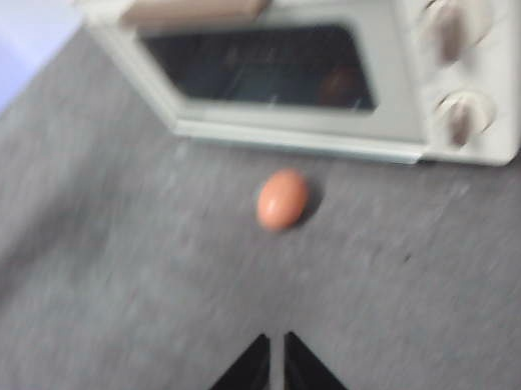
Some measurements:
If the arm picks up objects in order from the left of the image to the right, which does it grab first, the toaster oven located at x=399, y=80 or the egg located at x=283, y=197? The egg.
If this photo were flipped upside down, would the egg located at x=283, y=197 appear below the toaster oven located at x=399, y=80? No.
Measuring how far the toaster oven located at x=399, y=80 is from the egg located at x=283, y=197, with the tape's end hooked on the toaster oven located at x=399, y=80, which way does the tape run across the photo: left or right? Left.
